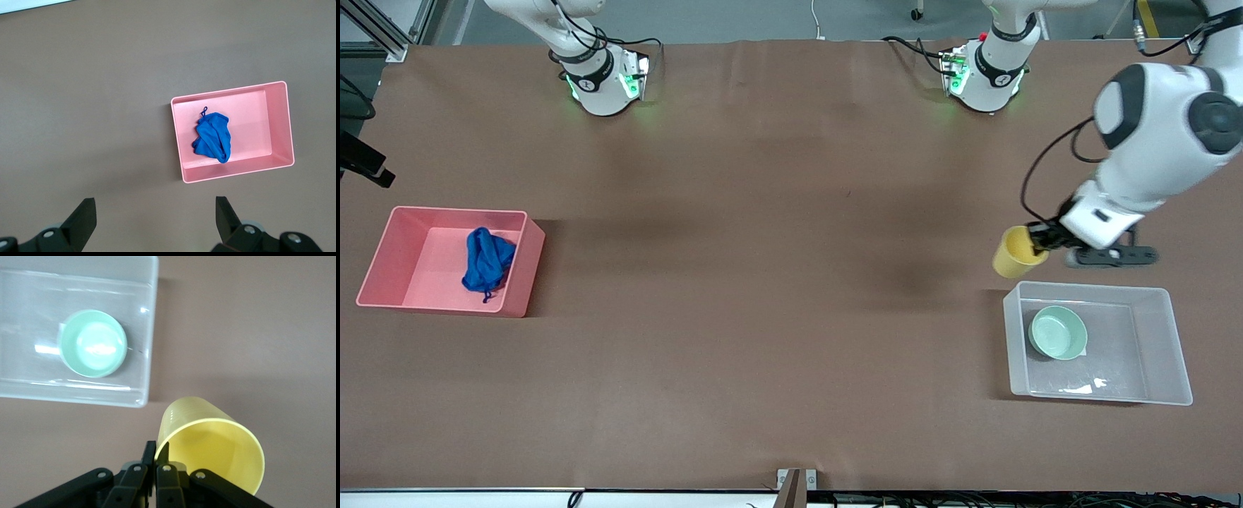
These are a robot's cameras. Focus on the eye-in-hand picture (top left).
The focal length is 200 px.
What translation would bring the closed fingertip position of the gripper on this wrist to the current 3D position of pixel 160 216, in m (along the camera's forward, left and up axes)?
(0.508, 0.017, -0.236)

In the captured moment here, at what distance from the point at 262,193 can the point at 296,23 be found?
55.7 cm

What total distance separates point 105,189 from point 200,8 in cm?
64.5

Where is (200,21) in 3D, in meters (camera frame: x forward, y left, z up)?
(0.621, -0.095, 0.325)

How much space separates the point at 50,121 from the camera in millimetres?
637

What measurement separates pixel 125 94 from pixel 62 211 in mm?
438

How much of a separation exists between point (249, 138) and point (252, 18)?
37.2cm

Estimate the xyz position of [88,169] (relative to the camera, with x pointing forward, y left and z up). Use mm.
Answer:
(652, 260, -137)

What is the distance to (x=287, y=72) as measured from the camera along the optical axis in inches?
25.21

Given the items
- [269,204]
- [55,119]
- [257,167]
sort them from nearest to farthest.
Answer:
1. [257,167]
2. [55,119]
3. [269,204]

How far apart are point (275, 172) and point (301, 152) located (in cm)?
10.8

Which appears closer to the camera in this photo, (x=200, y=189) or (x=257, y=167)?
(x=257, y=167)

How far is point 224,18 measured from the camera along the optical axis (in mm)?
622

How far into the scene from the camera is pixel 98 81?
24.77 inches

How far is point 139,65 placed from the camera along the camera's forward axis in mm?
628

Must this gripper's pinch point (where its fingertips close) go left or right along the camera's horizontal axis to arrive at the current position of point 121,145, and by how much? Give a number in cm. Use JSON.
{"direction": "left", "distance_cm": 14.1}

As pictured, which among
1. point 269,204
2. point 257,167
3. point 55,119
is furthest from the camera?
point 269,204

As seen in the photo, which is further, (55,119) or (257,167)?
(55,119)

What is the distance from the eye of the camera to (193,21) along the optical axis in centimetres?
62.0

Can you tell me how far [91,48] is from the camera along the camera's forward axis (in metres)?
0.620

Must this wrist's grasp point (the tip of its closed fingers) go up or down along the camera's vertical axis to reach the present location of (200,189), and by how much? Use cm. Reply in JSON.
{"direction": "down", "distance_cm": 14.6}

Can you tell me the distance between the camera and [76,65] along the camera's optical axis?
62.4 centimetres

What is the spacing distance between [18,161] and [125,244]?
44.1 centimetres

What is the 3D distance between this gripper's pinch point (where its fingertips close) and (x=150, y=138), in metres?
0.488

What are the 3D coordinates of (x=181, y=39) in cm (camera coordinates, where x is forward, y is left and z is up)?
(62.4, -3.7, 27.0)

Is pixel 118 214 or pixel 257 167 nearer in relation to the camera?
pixel 257 167

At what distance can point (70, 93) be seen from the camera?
0.631 m
